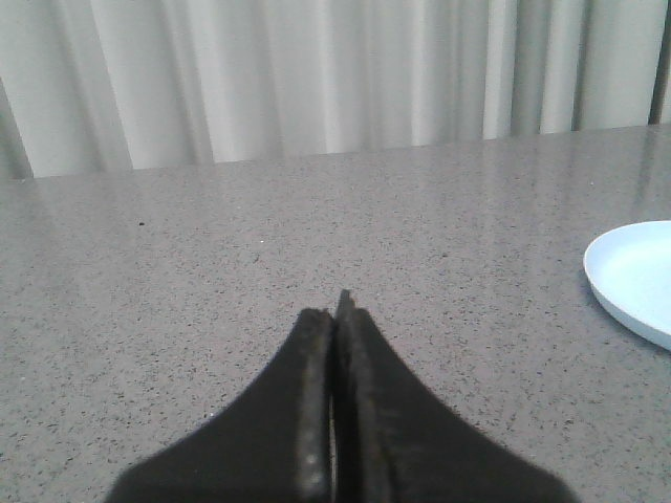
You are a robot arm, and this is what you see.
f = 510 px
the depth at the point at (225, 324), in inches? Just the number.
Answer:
16.2
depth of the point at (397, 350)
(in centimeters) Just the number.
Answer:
36.5
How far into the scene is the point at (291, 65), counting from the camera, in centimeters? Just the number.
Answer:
74.5
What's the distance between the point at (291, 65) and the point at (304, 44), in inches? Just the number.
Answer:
1.4
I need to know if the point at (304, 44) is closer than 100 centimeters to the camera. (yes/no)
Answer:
Yes.
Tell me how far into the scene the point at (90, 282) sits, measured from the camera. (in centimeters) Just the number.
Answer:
49.1
